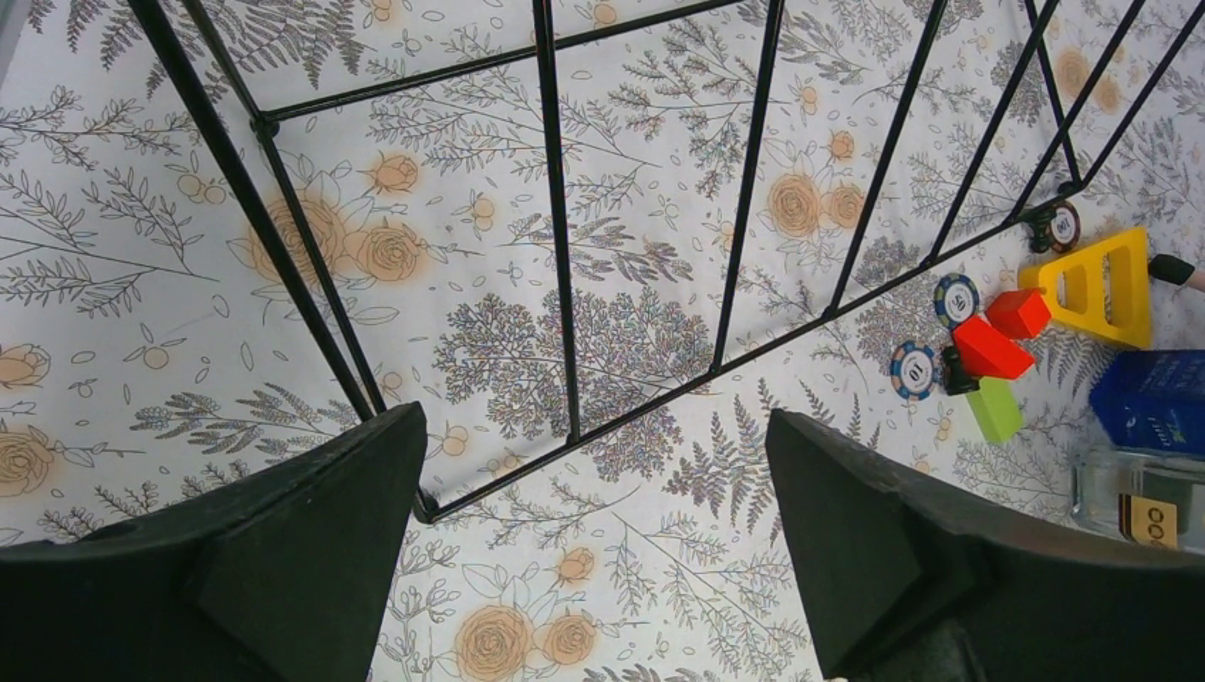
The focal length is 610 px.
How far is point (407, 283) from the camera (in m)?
0.299
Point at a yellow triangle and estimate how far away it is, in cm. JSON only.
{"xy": [1123, 249], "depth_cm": 46.9}
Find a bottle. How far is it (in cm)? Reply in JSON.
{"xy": [1136, 489], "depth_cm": 43.4}
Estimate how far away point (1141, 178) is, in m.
0.496
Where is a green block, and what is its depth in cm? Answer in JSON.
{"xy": [993, 404], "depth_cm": 41.8}
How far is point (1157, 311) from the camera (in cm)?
50.1
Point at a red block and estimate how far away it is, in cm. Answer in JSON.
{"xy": [998, 358], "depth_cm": 40.4}
